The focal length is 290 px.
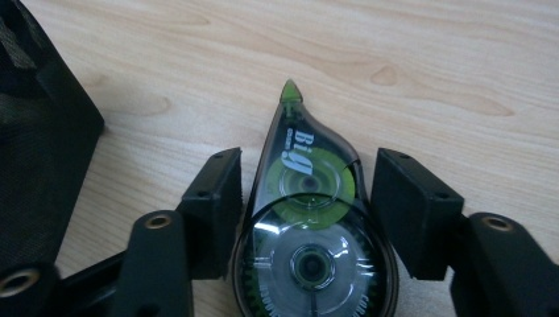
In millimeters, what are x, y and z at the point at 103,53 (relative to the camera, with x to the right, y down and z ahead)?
(-97, -58, 157)

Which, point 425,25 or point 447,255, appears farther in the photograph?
point 425,25

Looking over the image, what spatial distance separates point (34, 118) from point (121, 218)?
0.04m

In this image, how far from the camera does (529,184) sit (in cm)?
11.2

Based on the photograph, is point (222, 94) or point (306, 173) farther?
point (222, 94)

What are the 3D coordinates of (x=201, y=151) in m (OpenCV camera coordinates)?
(-0.033, -0.003, 0.123)

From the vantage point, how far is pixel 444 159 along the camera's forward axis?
0.12 meters

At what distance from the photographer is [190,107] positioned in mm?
135

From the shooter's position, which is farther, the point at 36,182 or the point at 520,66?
the point at 520,66

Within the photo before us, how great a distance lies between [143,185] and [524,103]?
0.17m

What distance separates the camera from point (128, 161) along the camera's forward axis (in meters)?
0.12

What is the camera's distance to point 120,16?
0.571ft

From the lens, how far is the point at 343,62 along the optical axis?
0.487 ft

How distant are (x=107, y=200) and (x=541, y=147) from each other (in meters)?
0.18

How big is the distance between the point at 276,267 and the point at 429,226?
4.4 cm

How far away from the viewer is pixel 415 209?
71mm

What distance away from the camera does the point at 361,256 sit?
3.37 inches

